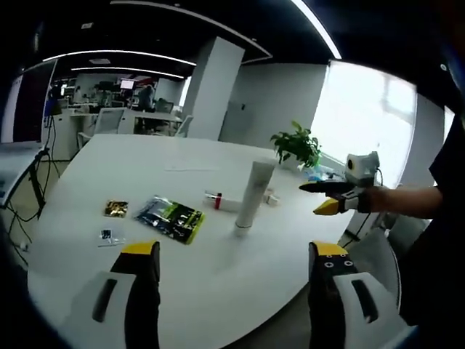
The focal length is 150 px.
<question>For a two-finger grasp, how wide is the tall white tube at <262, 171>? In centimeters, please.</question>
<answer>4.0 cm</answer>
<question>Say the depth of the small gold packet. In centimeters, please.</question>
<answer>28.8 cm</answer>
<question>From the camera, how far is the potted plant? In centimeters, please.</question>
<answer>101.5 cm</answer>
